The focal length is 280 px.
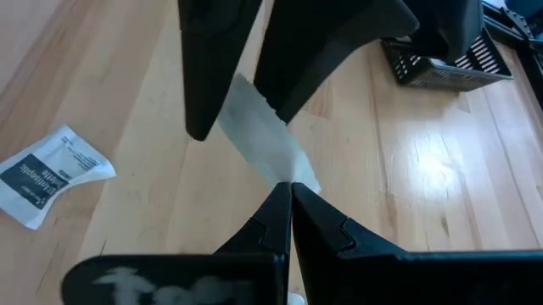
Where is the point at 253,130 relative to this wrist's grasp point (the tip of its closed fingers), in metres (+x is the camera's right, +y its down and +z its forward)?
(-0.017, -0.027, 0.000)

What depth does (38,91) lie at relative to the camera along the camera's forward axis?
0.188 m

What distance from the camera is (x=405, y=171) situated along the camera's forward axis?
0.934 feet

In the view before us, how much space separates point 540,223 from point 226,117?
0.421 m

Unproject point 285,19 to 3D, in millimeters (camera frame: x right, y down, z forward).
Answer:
(6, -54, 113)

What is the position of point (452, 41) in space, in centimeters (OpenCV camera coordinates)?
(8.0, -4.9, 12.0)

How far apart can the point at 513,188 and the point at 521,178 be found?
0.030 m

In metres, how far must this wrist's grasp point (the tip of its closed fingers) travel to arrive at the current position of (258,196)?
0.110

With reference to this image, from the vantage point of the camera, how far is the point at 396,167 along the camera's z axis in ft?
0.929

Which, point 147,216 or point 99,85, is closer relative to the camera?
point 147,216

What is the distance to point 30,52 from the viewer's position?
19.7 centimetres

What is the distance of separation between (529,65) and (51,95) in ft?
2.290

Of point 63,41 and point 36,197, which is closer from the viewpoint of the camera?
point 36,197

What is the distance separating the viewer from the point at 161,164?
0.654ft

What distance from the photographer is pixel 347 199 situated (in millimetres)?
245

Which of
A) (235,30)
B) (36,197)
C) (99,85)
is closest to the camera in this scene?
(235,30)

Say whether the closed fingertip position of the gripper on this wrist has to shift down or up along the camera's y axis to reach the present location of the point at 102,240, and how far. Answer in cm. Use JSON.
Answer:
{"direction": "down", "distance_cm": 3.6}

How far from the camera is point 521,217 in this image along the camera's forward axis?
32.3 centimetres

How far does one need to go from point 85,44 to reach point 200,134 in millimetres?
186

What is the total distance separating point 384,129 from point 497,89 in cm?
28.0

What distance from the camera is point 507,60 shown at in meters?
0.487

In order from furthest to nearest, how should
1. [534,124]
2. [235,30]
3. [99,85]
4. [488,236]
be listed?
[534,124] > [488,236] > [99,85] > [235,30]

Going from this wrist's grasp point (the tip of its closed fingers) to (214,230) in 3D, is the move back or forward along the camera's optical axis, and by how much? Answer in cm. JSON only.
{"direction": "forward", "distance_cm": 8.5}

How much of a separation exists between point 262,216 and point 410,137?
0.933ft

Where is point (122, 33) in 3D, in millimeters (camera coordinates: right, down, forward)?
(-125, -100, 231)

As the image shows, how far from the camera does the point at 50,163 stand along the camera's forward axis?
0.563ft
